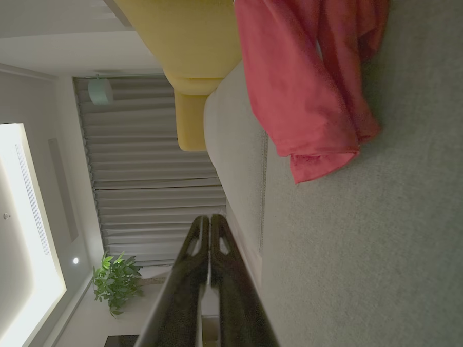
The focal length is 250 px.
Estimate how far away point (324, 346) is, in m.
0.221
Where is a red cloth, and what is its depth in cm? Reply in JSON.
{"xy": [310, 107], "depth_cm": 15.4}
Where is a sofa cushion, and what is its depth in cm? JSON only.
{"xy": [242, 140], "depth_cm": 66.2}
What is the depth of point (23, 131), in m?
2.580
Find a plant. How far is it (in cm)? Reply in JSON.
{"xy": [116, 277], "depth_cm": 331.4}
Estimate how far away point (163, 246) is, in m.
4.137
